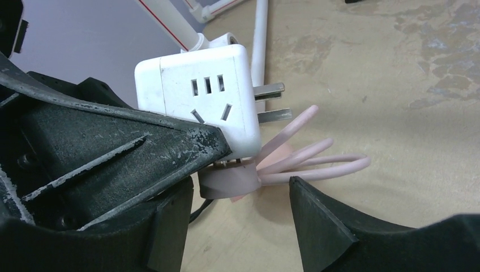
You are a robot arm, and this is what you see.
1. How far are the gripper fingertips from the plug? Use cm. Leave out the unit.
6.4
